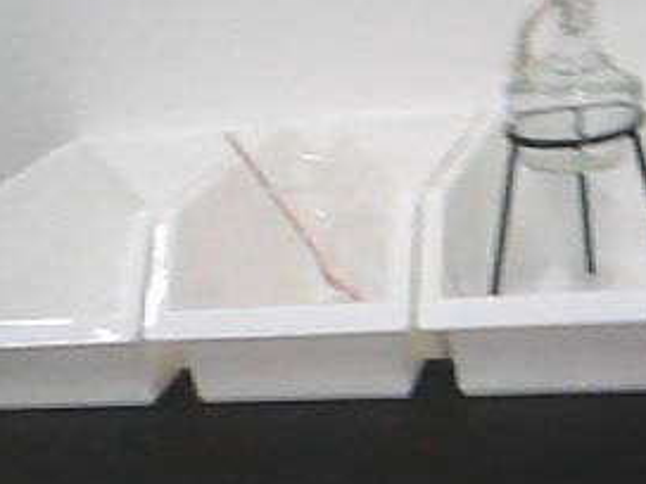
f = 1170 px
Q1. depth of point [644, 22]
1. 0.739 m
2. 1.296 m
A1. 1

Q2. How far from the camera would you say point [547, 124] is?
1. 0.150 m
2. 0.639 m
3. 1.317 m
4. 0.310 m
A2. 2

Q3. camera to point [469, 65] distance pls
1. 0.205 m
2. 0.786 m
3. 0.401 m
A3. 2

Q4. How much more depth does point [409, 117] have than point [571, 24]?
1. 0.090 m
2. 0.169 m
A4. 2

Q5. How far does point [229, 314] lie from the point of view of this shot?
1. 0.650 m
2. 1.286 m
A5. 1

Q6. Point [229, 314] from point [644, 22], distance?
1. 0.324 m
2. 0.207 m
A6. 1

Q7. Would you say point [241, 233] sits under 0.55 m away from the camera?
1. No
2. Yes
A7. 1

